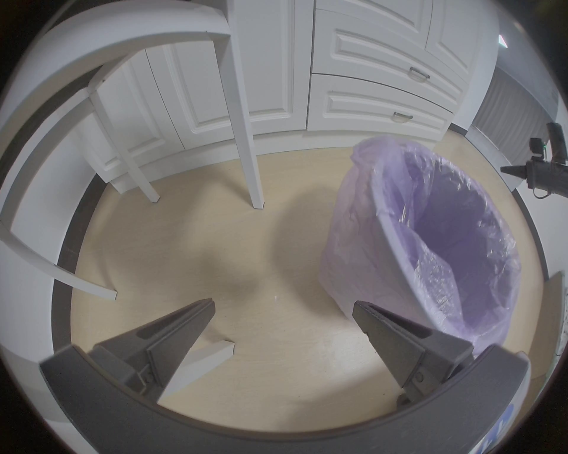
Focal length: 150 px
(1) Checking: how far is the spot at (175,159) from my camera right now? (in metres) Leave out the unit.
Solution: 0.434
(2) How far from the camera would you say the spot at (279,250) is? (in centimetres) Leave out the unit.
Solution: 33.7
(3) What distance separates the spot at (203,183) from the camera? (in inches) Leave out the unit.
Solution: 17.7
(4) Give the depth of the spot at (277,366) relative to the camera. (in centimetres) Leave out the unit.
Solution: 21.9
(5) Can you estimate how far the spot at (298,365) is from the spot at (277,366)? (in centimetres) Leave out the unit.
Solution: 3.9
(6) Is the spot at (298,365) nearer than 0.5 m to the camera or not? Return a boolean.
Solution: true
